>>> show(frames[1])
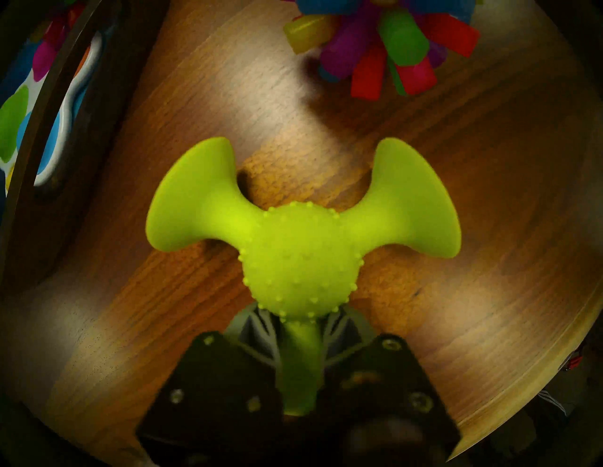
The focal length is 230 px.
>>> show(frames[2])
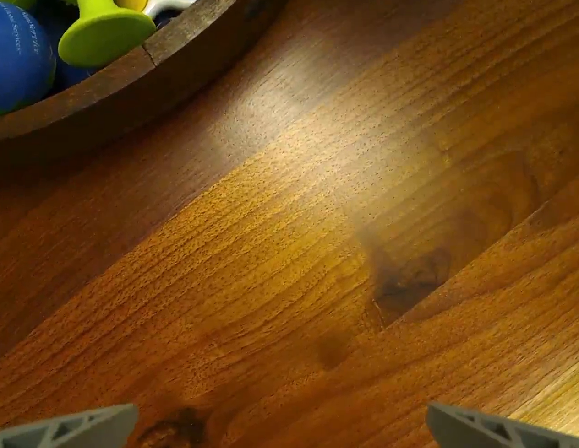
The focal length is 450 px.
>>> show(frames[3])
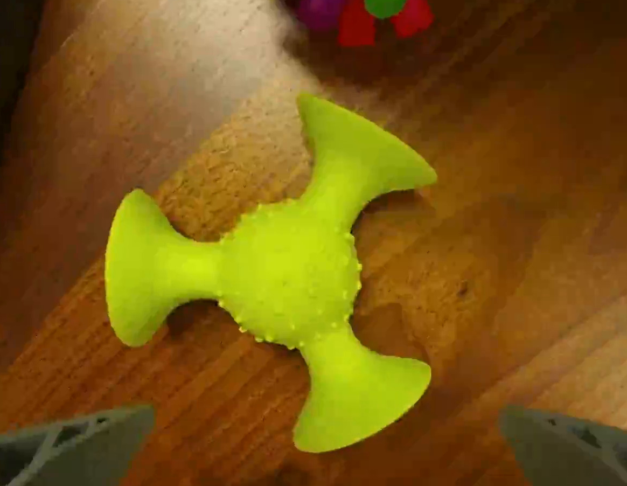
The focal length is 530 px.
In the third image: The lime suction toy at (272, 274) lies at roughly 15.7 centimeters from the camera.
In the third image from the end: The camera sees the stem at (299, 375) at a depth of 9.8 centimeters.
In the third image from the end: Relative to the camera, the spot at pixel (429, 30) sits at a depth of 6.2 centimeters.
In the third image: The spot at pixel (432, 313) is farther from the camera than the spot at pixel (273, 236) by 3.8 centimeters.
